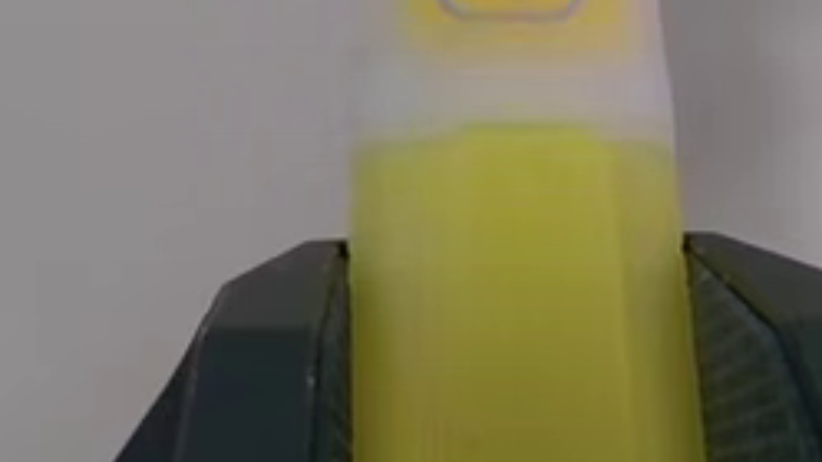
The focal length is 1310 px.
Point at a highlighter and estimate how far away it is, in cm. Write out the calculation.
Pixel: (510, 24)
Edges: (367, 61), (660, 48)
Apparent size = √((660 - 367)² + (61 - 48)²) = 293 px
Physical size ≈ 2.2 cm
Depth = focal length · physical size / apparent size = 1310 · 2.2 / 293 = 9.8 cm
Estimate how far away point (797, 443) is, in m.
0.07
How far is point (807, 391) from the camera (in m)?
0.07
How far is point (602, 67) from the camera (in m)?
0.10
